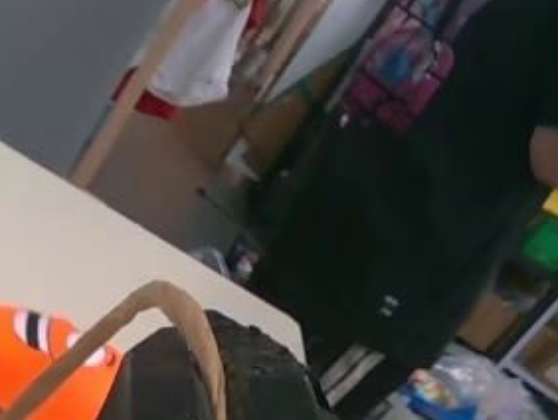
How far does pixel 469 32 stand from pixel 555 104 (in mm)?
124

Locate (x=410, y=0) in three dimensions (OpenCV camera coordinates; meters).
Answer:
(0.154, -0.250, 1.013)

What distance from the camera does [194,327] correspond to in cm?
8.0

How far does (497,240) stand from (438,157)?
0.417 ft

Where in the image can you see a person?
[533,72]

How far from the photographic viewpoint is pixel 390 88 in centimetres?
99.6

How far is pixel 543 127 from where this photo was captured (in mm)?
927

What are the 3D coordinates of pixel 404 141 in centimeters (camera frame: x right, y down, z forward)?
(14.5, -7.9, 98.3)

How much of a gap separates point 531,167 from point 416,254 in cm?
15.9

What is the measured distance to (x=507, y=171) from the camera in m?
0.965

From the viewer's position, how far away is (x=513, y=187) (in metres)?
0.971

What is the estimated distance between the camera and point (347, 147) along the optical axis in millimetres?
1024

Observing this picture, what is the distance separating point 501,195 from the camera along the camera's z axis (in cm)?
97.3

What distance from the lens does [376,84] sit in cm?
101.1
